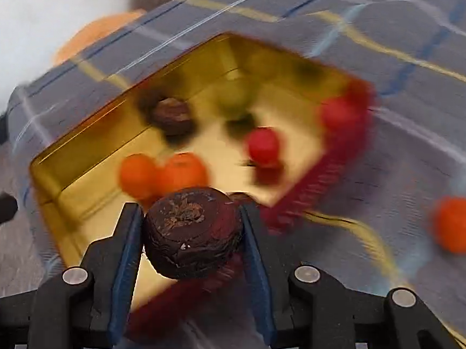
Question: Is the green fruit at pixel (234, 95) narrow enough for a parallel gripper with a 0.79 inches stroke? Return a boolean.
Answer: False

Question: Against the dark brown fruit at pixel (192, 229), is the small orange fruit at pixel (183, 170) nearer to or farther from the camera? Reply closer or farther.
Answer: Farther

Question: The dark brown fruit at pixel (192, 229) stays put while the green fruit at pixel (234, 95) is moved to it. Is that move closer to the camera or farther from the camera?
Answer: Closer

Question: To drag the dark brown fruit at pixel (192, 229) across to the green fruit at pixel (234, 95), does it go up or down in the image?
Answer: Up

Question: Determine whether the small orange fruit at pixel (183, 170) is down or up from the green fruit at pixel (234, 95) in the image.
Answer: Down

